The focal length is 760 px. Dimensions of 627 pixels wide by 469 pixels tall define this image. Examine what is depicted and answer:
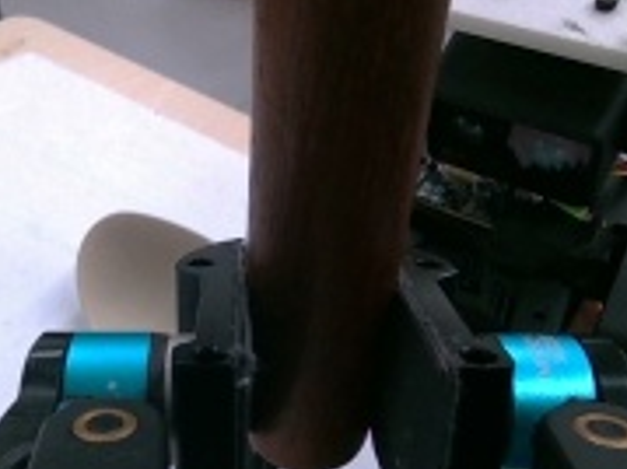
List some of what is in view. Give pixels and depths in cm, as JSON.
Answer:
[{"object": "wooden handle", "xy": [352, 145], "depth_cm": 8.1}]

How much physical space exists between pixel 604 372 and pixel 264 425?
0.046 metres

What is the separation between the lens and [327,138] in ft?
0.264

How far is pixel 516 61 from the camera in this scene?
16.4 centimetres

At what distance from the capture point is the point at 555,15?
6.11 inches

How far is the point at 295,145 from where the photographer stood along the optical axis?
0.082 m

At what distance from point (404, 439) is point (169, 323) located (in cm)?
31.6

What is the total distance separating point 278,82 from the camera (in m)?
0.080

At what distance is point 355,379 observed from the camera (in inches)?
3.89

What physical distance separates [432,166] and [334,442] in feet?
0.338

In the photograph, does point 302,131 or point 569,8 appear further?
point 569,8

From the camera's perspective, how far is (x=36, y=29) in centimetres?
71.5

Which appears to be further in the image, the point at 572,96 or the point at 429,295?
the point at 572,96

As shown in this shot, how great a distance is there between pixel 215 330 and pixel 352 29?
0.034 m

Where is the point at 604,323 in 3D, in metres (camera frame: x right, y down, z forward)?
(0.068, 0.021, 0.186)

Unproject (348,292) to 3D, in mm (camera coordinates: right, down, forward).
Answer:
(4, 7, 91)

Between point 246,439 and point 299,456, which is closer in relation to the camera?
point 246,439

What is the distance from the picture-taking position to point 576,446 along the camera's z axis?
70mm
